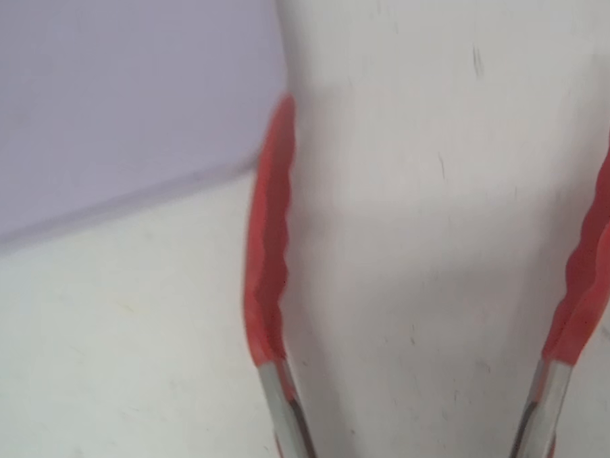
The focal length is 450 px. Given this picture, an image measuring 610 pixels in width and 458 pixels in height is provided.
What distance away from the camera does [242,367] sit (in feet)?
0.548

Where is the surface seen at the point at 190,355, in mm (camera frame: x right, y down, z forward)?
(-44, 47, 174)

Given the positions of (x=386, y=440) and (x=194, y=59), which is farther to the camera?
(x=194, y=59)

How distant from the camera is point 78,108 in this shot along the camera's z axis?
215mm

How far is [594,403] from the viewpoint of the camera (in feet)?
0.446

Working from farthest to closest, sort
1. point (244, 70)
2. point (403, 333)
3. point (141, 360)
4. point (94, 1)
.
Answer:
point (94, 1), point (244, 70), point (141, 360), point (403, 333)

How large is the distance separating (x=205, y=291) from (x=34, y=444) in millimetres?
96

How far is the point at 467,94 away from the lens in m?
0.175

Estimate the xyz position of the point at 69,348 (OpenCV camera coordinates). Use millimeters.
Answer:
(-99, 48, 188)

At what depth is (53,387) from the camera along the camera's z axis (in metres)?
0.186

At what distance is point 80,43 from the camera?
8.78 inches

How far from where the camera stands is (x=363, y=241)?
0.170 meters

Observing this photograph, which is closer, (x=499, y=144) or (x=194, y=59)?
(x=499, y=144)

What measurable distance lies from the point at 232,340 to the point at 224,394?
0.019 metres

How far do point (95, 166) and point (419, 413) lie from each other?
0.165 metres

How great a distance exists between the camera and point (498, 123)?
169 mm

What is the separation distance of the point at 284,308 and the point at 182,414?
5.5 cm

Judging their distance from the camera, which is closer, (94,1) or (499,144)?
(499,144)

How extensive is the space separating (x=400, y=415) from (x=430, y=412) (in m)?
0.010

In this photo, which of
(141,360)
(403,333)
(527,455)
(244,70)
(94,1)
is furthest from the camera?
(94,1)

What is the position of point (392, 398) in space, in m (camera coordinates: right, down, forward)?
(0.031, 0.056, 0.152)

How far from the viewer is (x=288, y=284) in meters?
0.173

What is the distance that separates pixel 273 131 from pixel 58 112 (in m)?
0.109
